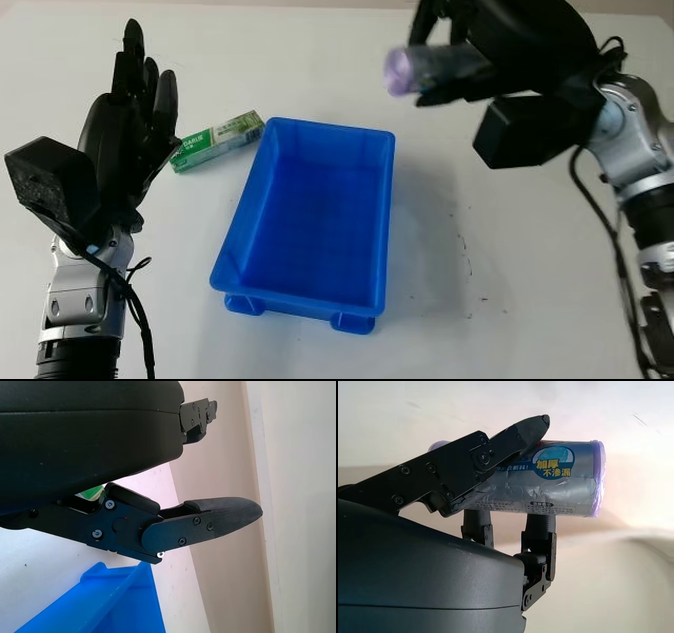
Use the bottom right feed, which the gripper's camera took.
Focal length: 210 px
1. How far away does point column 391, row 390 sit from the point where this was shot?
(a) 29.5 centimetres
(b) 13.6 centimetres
a
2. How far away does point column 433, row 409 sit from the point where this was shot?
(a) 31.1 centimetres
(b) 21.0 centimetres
a
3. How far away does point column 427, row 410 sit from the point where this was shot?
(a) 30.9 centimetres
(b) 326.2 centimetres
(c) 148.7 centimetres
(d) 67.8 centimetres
a
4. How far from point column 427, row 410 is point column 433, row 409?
1.0 centimetres
